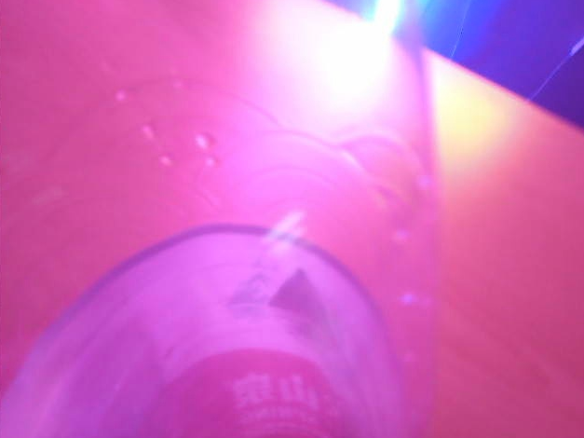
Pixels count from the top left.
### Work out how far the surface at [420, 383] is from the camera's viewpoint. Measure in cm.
The estimated depth of the surface at [420, 383] from the camera is 24.6 cm.

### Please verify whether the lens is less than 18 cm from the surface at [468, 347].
No.

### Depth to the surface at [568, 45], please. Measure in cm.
As far as I can tell, the surface at [568, 45] is 139.5 cm from the camera.

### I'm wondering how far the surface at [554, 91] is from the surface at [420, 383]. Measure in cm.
The estimated distance from the surface at [554, 91] to the surface at [420, 383] is 161.5 cm.

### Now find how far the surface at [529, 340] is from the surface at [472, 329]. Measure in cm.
A straight line from the surface at [472, 329] to the surface at [529, 340] would be 4.2 cm long.

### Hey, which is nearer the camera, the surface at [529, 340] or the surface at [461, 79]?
Between the surface at [529, 340] and the surface at [461, 79], the lens is nearest to the surface at [529, 340].

